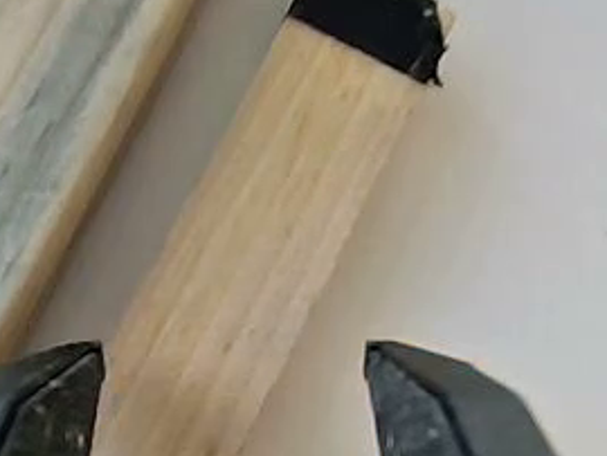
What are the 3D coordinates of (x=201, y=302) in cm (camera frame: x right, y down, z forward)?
(-1.6, 1.1, 10.4)

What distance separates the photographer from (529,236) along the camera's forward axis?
0.420ft

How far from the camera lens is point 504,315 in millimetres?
123

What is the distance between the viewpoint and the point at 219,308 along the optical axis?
104 millimetres

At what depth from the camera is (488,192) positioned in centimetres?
12.9

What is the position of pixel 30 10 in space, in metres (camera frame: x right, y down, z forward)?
(-0.040, -0.031, 0.103)

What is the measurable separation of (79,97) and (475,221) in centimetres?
7.1

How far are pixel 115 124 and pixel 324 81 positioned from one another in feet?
0.116

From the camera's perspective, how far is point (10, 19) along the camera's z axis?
0.102m

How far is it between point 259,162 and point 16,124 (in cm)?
3.7

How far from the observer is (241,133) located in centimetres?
11.3

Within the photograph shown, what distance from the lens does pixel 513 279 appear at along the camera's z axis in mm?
125

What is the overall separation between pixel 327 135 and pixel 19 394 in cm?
6.4

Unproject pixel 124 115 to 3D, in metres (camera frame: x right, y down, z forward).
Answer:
(-0.027, -0.017, 0.106)

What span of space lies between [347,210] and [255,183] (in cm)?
1.5

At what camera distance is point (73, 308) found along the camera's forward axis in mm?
114

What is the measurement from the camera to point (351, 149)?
115 millimetres
